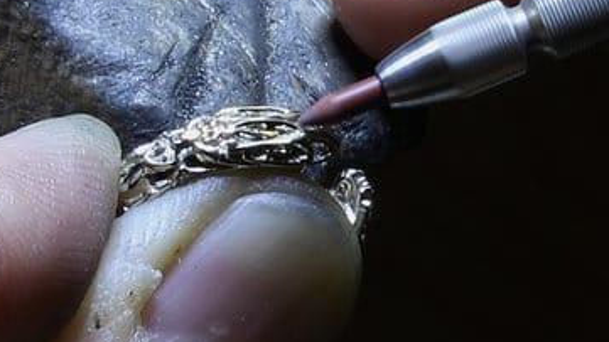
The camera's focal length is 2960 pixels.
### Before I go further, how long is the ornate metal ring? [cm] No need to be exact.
Approximately 2 centimetres

